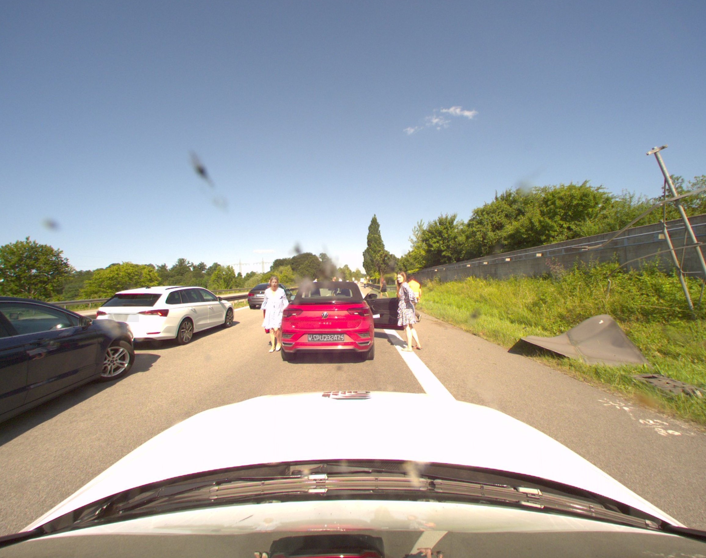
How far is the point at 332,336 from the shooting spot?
5.29 m

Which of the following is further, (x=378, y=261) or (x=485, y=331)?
(x=378, y=261)

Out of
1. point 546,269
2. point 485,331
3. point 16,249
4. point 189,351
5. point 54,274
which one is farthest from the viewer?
point 54,274

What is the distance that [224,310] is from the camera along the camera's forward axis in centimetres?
954

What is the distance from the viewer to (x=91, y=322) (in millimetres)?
3817

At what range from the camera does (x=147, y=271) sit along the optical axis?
38815mm

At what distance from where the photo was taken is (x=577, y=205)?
44.8 feet

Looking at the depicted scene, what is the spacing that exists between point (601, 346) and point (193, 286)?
1020 centimetres

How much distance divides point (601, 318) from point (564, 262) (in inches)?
218

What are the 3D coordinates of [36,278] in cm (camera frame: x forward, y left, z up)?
(2900, 3235, 4)

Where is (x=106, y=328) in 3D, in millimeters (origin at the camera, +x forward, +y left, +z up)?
(4401, 3796, -759)

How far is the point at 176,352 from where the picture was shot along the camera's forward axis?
21.1 feet

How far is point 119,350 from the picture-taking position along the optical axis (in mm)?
4784

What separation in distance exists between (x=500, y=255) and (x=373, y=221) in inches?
1884

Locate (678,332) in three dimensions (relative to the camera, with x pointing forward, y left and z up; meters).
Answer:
(6.13, -6.47, -1.05)

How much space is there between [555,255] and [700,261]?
4.97m

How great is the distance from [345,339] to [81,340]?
377 cm

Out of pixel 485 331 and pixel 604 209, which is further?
pixel 604 209

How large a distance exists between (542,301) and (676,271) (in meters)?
4.05

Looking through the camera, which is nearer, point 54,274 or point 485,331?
point 485,331

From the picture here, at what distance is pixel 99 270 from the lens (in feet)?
123

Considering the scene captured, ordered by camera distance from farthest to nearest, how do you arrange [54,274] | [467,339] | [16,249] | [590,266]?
[54,274]
[16,249]
[590,266]
[467,339]

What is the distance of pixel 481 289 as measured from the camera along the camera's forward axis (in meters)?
16.3
